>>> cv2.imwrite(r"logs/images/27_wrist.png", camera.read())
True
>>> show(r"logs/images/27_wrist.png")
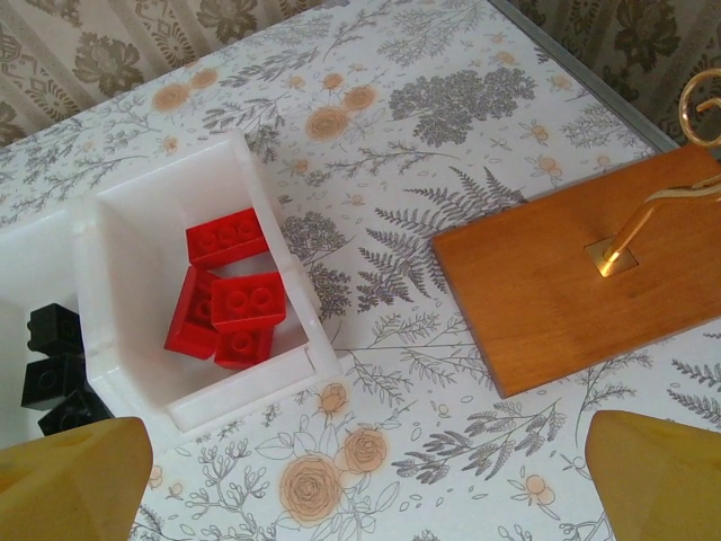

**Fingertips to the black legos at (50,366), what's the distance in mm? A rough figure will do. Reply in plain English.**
314 mm away.

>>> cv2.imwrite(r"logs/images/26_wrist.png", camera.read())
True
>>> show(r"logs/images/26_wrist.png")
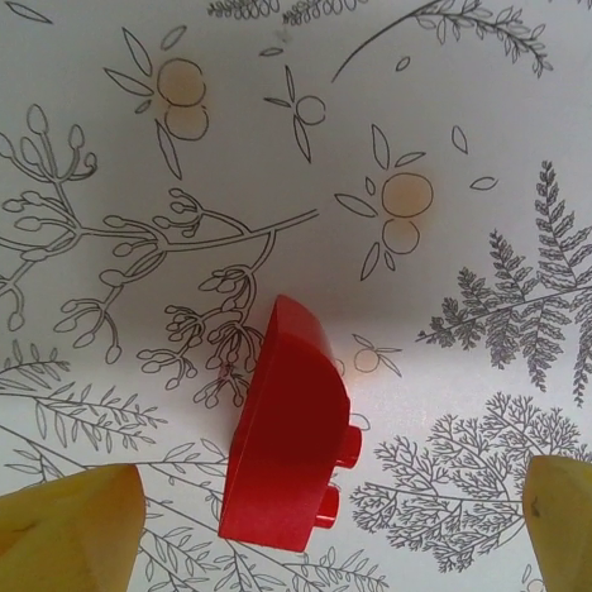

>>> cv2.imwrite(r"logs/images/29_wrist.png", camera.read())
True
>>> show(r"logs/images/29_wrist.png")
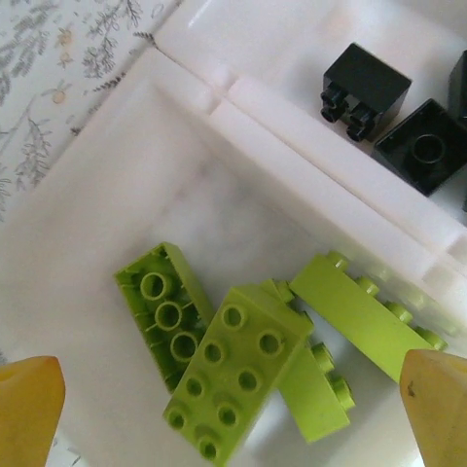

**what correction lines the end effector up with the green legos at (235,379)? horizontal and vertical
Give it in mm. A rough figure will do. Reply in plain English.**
2 mm right and 34 mm down should do it.

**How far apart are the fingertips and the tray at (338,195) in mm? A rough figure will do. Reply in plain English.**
Looks like 60 mm.

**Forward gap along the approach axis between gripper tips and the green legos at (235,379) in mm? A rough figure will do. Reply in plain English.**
Roughly 30 mm ahead of the tips.

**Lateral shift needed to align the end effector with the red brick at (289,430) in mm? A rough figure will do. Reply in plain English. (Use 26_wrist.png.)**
Estimate: 9 mm left.

